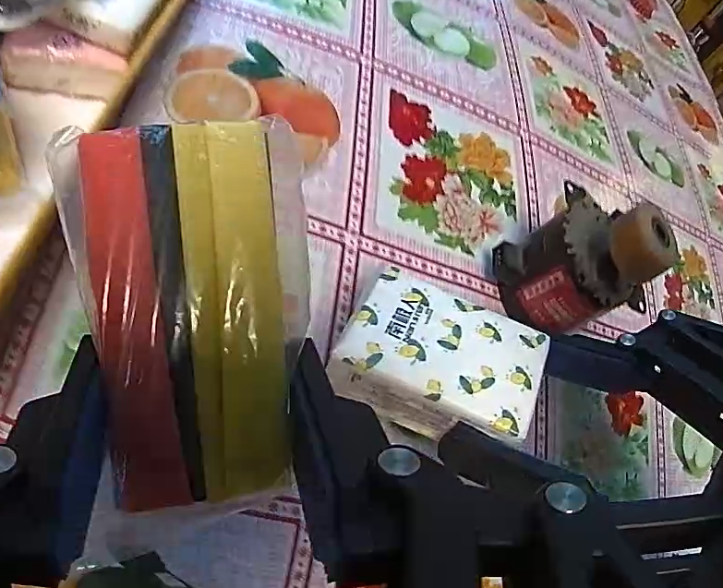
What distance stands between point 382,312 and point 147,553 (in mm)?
120

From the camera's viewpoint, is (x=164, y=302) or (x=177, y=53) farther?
(x=177, y=53)

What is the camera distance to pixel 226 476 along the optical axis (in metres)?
0.108

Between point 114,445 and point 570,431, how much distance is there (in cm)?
25.8

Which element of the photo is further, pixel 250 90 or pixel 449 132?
pixel 449 132

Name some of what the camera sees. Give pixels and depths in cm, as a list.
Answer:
- yellow tray [4,285]: 13.8 cm

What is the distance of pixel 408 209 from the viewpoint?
0.955 feet

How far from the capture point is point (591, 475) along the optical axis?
291 mm

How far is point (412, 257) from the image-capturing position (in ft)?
0.923

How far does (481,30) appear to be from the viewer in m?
0.400

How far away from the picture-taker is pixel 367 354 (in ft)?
0.649

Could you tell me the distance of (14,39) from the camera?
0.575ft

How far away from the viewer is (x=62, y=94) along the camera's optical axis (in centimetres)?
20.0

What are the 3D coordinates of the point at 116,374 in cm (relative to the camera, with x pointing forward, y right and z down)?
(9.8, -4.4, 1.6)

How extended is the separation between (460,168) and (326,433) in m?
0.256

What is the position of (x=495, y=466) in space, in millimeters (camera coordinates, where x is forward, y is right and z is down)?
(185, 48, 58)

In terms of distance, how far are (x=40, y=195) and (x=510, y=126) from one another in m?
0.295
